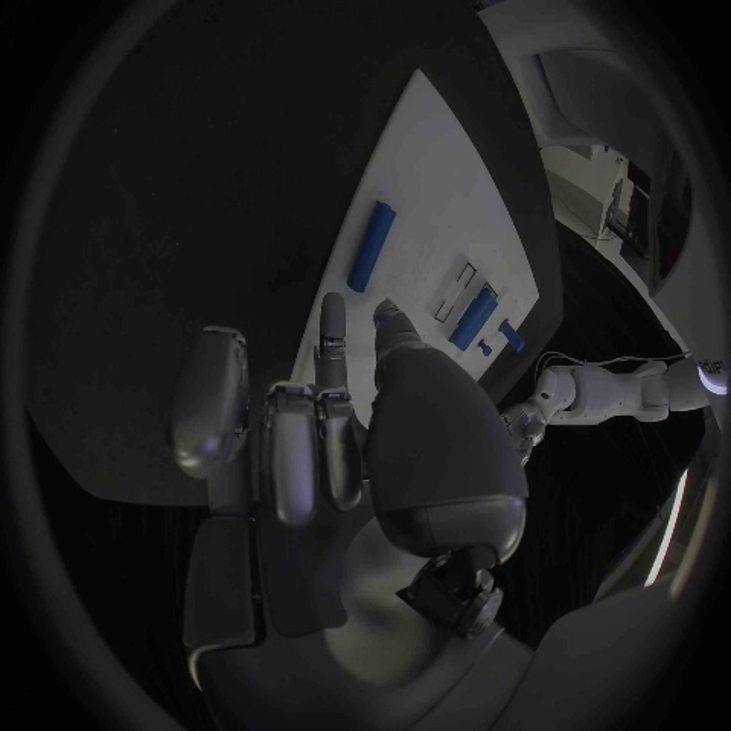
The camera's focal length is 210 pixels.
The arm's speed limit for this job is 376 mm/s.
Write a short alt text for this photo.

A dim fisheye view of a robot hand reaching over a pale board with blue pieces on it.

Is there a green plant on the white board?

No, there isn't.

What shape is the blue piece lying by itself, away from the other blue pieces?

It is a long, straight bar.

What's the camera depth reading for point 252,183 in inches? Roughly is fine. Number only.

3

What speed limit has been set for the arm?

The arm's speed limit is 376 mm/s.

